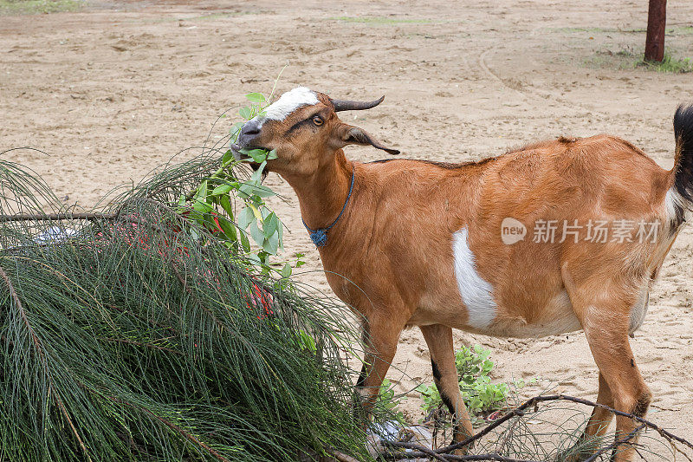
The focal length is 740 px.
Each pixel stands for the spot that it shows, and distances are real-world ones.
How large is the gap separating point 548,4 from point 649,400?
1335 cm

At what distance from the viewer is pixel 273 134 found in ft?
10.7

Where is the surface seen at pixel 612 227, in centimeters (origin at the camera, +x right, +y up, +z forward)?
(116, 2, 321)

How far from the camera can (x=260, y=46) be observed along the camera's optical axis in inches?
453

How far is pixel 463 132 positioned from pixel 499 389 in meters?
4.50

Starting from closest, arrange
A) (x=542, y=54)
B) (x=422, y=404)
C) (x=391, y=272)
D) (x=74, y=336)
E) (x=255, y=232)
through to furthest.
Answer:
(x=74, y=336), (x=255, y=232), (x=391, y=272), (x=422, y=404), (x=542, y=54)

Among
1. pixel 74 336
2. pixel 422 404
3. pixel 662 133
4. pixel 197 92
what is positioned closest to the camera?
pixel 74 336

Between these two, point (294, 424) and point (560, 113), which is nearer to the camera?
point (294, 424)

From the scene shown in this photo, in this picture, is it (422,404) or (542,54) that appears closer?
(422,404)

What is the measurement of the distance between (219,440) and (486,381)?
2364 millimetres

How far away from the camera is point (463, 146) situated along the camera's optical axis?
25.2 ft

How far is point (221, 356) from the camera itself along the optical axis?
2.27 metres

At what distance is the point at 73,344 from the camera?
208 centimetres

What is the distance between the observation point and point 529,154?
11.5 feet

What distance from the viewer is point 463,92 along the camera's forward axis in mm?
9555

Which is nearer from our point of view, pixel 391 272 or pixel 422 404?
pixel 391 272

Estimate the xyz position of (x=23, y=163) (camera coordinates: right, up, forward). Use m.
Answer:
(-3.28, 0.69, 7.49)

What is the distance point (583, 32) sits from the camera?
12938mm

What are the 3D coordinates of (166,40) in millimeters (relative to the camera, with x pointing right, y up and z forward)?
(-2903, 3078, 11906)

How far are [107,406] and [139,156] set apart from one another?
5916 mm

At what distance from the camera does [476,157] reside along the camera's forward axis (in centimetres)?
738

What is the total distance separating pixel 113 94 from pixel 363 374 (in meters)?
7.54

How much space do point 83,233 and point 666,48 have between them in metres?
11.3
